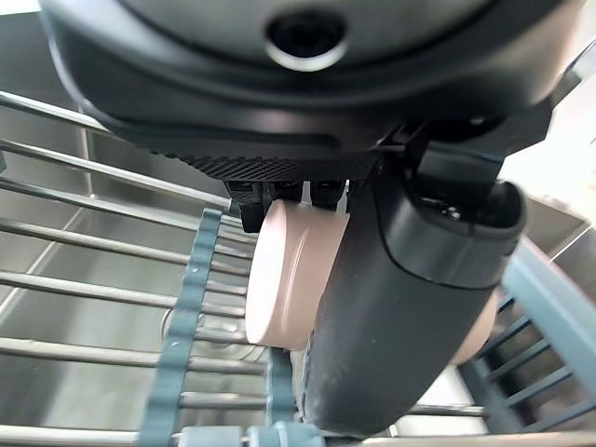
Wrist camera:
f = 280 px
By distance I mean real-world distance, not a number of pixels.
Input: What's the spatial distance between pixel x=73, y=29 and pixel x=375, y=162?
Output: About 2.8 inches
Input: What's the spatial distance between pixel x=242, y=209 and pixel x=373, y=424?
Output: About 4.4 inches
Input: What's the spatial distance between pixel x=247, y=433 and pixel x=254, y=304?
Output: About 2.3 inches
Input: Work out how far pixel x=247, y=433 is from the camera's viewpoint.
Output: About 4.2 inches
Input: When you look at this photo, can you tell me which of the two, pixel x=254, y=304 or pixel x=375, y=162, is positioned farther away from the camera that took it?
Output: Pixel x=254, y=304
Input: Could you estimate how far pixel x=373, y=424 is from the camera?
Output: About 4.1 inches
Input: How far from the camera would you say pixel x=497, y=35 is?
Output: About 1.7 inches
